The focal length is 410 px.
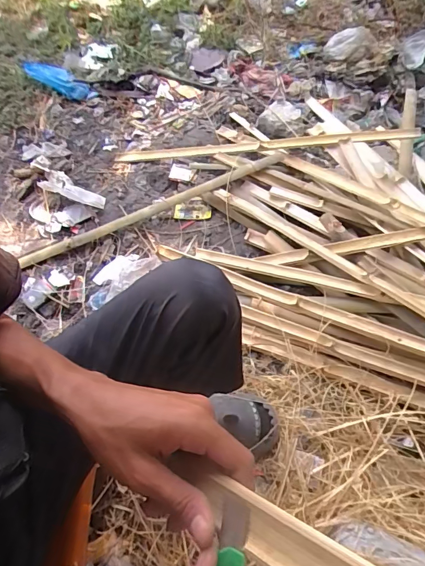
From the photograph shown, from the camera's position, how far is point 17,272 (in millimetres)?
446

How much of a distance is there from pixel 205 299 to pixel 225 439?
20.2 cm

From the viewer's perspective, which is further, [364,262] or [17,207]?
[17,207]

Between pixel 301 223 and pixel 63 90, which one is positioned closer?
pixel 301 223

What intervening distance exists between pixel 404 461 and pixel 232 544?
66.2cm

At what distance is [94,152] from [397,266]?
92.9 cm

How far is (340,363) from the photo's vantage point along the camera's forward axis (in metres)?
0.901

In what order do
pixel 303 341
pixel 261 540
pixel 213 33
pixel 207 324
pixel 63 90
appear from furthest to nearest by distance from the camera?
1. pixel 213 33
2. pixel 63 90
3. pixel 303 341
4. pixel 207 324
5. pixel 261 540

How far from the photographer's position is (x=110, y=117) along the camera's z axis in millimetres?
1332

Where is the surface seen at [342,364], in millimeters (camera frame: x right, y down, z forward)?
(289, 180, 899)

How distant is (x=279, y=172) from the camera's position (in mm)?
1161

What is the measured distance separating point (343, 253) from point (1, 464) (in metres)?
0.858

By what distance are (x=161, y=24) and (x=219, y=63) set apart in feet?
0.924

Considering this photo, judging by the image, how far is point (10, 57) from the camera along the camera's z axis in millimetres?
1389

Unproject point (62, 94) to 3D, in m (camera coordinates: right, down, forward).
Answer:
(-0.488, -0.616, 1.325)

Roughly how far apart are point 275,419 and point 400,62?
1.364 metres

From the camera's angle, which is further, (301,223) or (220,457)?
(301,223)

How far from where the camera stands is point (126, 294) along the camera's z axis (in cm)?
51.6

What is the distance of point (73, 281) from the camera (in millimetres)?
1029

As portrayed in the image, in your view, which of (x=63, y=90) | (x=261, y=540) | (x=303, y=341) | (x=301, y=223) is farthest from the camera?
(x=63, y=90)

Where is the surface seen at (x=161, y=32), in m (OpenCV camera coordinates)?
(-0.183, -0.910, 1.472)

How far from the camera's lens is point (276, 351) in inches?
36.82

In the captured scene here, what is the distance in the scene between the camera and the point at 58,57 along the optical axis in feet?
4.634
